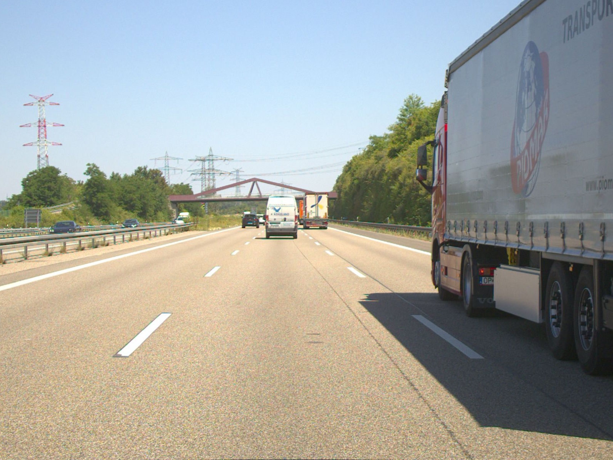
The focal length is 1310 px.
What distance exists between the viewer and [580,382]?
12.1 metres

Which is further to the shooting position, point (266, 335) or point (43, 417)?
point (266, 335)

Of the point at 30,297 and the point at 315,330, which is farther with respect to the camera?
the point at 30,297

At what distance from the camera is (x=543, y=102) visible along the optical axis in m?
14.9

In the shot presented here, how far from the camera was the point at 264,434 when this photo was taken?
9177mm

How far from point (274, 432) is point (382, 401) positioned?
177 centimetres

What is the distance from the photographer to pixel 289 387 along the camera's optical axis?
1173 centimetres

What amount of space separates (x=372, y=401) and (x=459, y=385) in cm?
147

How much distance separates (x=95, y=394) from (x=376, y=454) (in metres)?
3.49

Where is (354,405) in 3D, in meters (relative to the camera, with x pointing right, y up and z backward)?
(0.39, -1.41, -10.64)

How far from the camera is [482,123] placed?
19269 mm

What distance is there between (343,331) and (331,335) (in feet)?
2.27

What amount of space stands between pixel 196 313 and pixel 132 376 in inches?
295

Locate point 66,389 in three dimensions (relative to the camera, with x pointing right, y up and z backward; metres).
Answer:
(-2.10, -1.38, -11.41)

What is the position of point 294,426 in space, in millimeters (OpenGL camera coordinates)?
(-86, -1409, -9490)

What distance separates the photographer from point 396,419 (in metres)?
9.92

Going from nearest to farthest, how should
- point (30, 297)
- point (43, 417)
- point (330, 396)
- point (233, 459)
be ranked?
point (233, 459) < point (43, 417) < point (330, 396) < point (30, 297)

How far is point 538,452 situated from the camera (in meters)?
8.66

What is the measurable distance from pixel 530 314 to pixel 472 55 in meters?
5.71

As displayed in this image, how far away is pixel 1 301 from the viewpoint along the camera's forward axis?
2237cm

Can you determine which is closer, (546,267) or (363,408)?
(363,408)

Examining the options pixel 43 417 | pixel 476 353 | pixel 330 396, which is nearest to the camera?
pixel 43 417

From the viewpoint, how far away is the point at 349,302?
2296 cm
